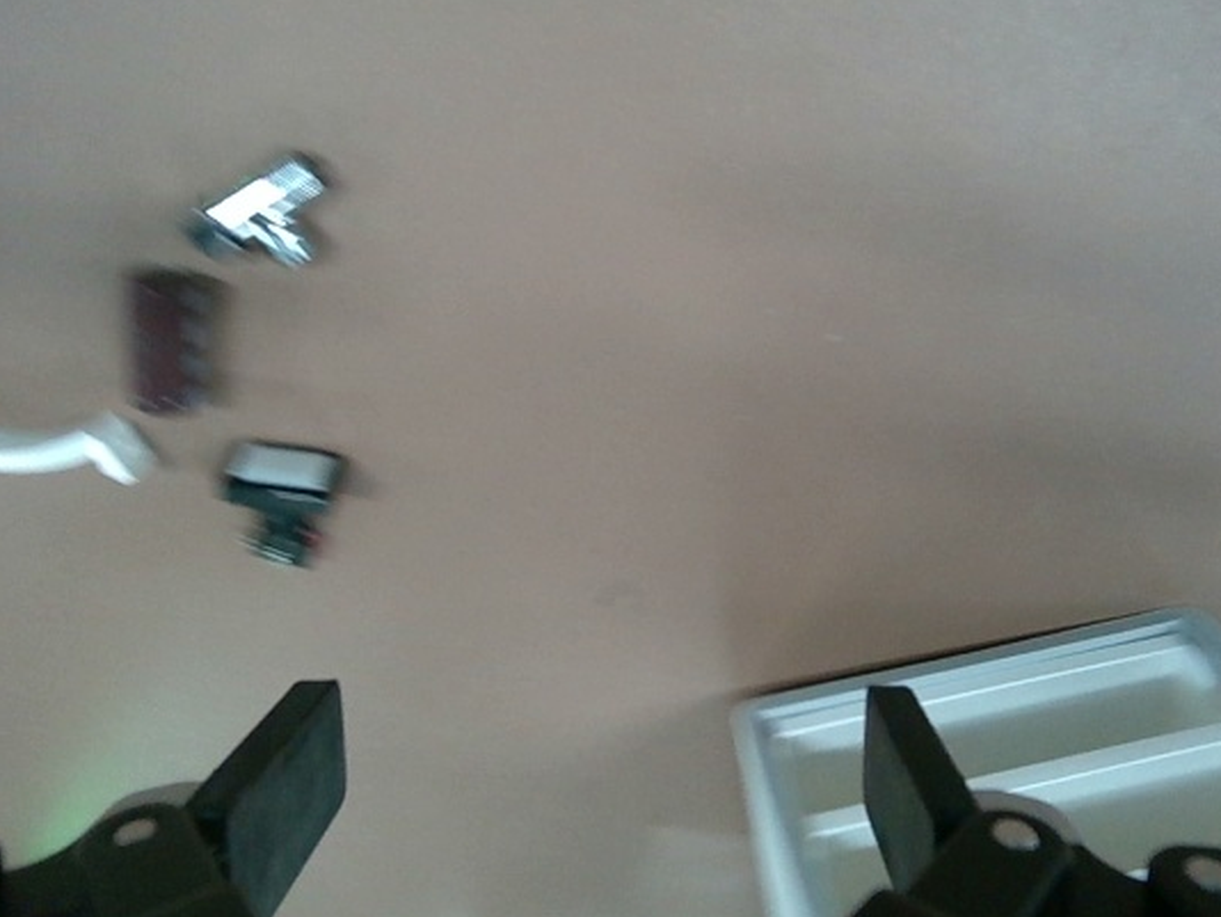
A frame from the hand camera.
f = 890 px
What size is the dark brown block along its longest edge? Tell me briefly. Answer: Looks like 6.4cm.
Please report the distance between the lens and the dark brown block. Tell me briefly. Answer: Maybe 38.3cm.
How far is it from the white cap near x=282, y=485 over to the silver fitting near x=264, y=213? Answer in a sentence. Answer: I'd say 12.5cm.
